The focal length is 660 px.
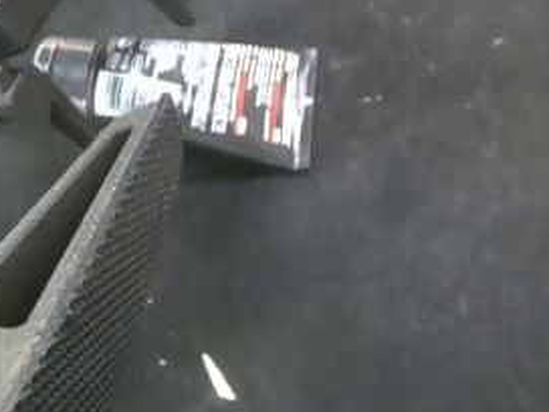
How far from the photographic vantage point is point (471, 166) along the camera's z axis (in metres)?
0.29

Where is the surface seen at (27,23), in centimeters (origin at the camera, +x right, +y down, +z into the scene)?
(-8.3, -6.3, 23.3)

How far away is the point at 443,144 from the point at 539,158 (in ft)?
0.15

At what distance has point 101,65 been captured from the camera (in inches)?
12.12

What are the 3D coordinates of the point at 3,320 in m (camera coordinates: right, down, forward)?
(-0.034, 0.014, 0.091)

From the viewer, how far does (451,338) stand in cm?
25.2

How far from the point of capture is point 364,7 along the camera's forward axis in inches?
13.86

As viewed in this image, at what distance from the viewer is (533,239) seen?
264mm

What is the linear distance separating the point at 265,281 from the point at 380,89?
0.368ft

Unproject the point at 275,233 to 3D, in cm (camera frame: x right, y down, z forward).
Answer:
(0.2, 1.2, 29.3)

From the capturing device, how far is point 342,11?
354 mm

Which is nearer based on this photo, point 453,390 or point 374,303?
point 453,390

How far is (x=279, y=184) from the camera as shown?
12.02 inches

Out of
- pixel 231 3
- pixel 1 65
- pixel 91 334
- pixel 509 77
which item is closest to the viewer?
pixel 91 334

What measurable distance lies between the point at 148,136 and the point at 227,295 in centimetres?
17.7

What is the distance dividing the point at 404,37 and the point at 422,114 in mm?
52

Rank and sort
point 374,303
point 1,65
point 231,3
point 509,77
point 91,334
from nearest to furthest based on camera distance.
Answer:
point 91,334, point 1,65, point 374,303, point 509,77, point 231,3

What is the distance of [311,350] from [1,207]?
16.9 cm

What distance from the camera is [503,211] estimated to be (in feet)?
0.90

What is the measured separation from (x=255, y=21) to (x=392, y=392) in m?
0.21

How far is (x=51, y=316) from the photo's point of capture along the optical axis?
0.09 m

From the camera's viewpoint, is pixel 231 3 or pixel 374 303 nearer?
pixel 374 303

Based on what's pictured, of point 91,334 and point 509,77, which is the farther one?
point 509,77
